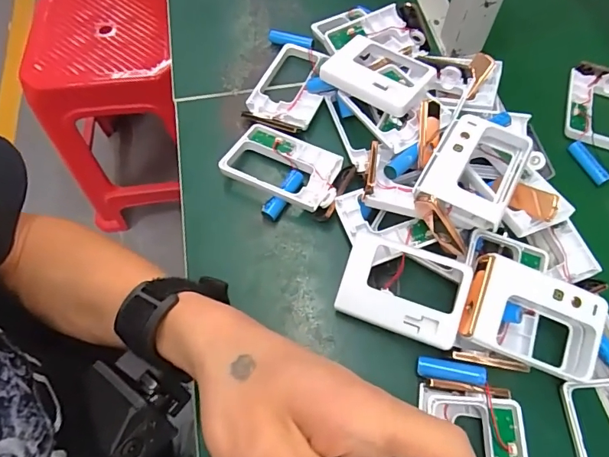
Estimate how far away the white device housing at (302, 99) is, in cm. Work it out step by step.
Endpoints: (312, 50), (273, 122)
Physical size ~ 8.5 cm
Size in the image = sqrt((312 - 273)**2 + (122 - 50)**2) = 82 px
Focal length ~ 440 px
Depth = focal length * physical size / size in the image = 440 * 8.5 / 82 = 45.6 cm
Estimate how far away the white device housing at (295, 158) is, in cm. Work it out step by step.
Endpoints: (224, 155), (334, 200)
Physical size ~ 11.0 cm
Size in the image = sqrt((334 - 224)**2 + (200 - 155)**2) = 119 px
Depth = focal length * physical size / size in the image = 440 * 11.0 / 119 = 40.7 cm
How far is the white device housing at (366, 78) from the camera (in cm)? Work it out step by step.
Endpoints: (335, 53), (423, 97)
Physical size ~ 9.4 cm
Size in the image = sqrt((423 - 335)**2 + (97 - 53)**2) = 98 px
Depth = focal length * physical size / size in the image = 440 * 9.4 / 98 = 42.2 cm
